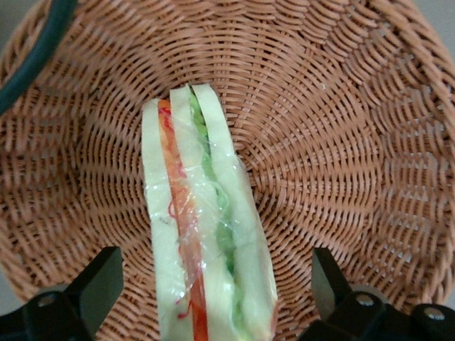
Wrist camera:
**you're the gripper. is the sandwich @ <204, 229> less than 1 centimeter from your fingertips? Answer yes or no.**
No.

